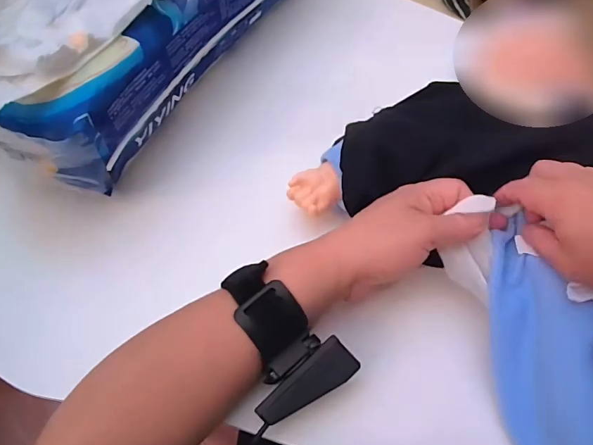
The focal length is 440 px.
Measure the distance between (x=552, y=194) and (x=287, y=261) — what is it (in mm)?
171

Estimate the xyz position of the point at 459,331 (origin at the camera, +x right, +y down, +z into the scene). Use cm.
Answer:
(11.9, 8.0, 29.7)

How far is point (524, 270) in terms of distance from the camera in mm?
281

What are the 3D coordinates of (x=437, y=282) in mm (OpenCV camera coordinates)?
(105, 44, 310)

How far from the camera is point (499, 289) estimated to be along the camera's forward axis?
27.9 cm

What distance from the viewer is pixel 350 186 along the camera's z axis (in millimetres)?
314

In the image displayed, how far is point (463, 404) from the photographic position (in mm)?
279

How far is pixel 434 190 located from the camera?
0.931 feet

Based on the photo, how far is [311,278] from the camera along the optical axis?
252mm

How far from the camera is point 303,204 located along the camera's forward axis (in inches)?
12.68

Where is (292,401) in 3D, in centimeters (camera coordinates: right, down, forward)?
(-0.7, 10.7, 25.1)

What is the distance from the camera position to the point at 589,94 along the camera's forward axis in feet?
0.96

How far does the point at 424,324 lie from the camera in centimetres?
30.1
